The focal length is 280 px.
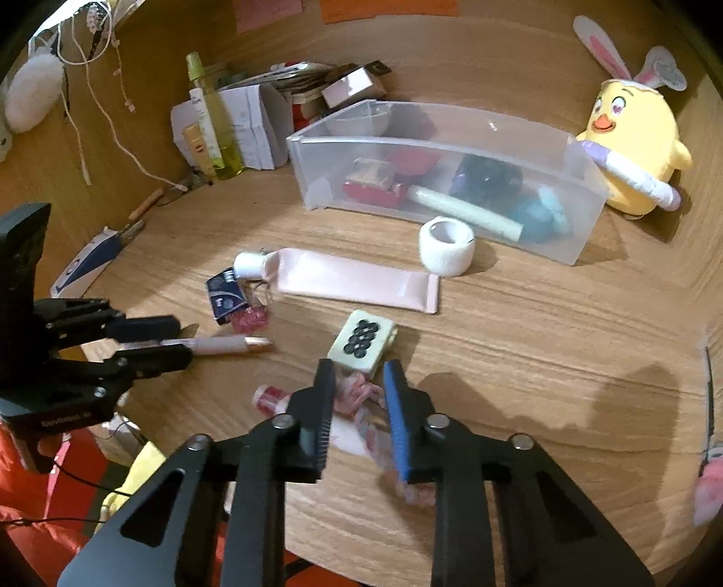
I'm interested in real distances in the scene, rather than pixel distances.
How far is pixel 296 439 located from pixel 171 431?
0.121 metres

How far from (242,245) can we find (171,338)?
0.109 metres

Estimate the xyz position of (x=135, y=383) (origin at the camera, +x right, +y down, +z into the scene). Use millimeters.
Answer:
(-167, 63, 155)

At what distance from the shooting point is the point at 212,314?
189 mm

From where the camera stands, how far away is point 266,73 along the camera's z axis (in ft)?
0.974

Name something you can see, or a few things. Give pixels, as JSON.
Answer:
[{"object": "bin", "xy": [452, 145]}, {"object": "braided rope", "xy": [362, 398]}]

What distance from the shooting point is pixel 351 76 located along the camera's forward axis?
0.291 metres

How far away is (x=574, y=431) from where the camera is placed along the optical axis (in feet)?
0.335

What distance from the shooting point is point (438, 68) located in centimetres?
28.9

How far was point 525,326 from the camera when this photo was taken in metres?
0.150

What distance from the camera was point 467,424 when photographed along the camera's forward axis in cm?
12.0

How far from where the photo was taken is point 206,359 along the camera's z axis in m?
0.165

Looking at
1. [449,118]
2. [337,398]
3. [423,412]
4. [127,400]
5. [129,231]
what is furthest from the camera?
[129,231]

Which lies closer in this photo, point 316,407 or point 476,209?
point 316,407

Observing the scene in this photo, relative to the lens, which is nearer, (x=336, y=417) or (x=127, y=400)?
(x=336, y=417)

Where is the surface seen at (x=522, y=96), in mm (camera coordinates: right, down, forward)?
(238, -292, 266)

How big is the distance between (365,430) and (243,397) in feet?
0.241

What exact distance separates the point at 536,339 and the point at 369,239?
0.145 metres
